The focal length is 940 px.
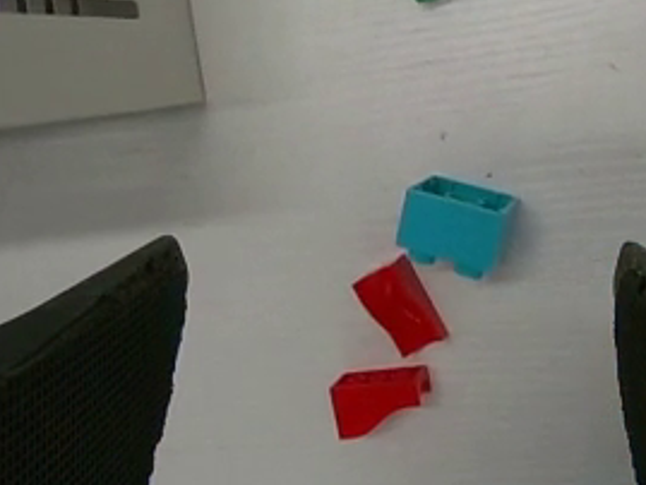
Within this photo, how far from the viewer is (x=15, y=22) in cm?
25.2

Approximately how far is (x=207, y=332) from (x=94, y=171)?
0.244 feet

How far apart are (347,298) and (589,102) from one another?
111 millimetres

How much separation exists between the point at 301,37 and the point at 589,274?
0.422 ft

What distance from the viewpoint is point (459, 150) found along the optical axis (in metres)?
0.316

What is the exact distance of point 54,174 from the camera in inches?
14.73

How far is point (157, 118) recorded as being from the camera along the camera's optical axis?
35.4 cm

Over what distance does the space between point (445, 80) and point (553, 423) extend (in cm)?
12.4

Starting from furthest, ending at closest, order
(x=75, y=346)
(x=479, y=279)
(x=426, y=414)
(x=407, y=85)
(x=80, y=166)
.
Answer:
(x=80, y=166)
(x=426, y=414)
(x=407, y=85)
(x=479, y=279)
(x=75, y=346)

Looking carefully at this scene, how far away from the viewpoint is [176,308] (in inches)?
5.99

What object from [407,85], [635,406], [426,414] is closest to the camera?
[635,406]

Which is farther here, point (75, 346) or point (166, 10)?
point (166, 10)

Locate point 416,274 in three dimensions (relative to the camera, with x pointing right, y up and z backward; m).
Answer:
(0.033, -0.011, -0.330)

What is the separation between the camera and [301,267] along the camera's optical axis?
34.5 centimetres

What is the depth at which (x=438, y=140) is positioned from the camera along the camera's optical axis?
318mm

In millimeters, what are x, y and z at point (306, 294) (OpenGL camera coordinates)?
(-5, -18, -347)

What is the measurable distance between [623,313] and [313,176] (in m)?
0.207

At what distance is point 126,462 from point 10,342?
0.030m

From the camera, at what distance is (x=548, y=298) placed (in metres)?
0.315

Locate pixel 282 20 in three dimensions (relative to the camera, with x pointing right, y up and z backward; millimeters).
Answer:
(-14, 78, -329)

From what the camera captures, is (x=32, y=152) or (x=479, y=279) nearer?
(x=479, y=279)

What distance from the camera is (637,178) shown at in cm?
29.7
